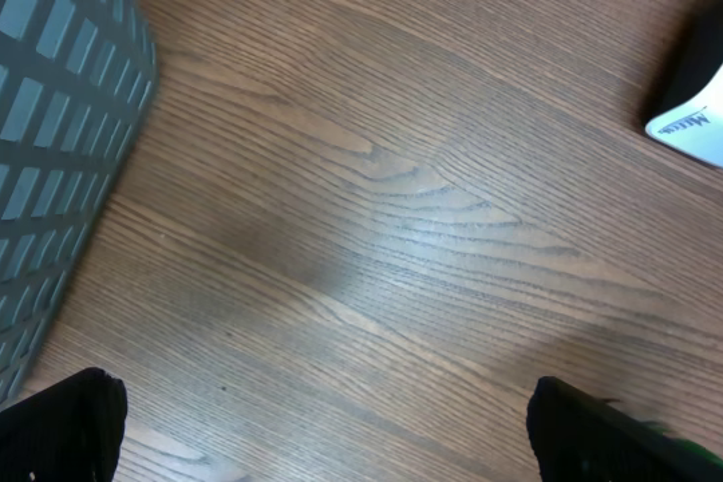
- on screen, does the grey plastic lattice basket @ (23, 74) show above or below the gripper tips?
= above
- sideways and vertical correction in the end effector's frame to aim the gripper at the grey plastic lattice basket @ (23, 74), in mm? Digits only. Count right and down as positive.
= -115, -57
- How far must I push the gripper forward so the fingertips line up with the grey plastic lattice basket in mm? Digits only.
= 106
